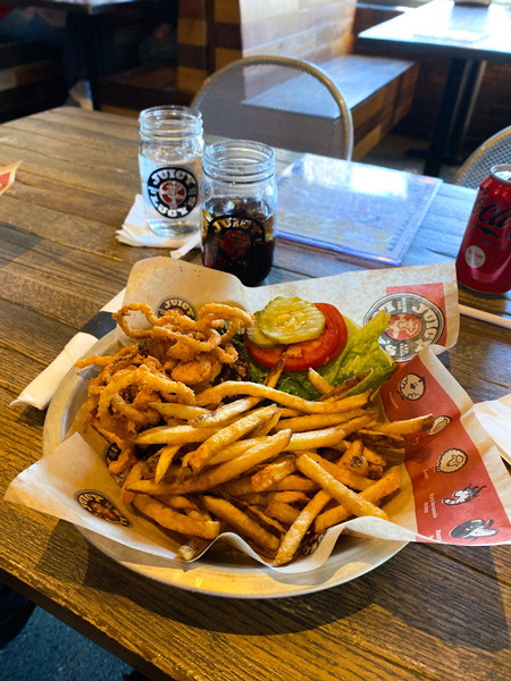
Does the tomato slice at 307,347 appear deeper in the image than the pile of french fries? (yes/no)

yes

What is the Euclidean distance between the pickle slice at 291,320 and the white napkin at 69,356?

6.9 in

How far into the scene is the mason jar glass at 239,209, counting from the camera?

25.7 in

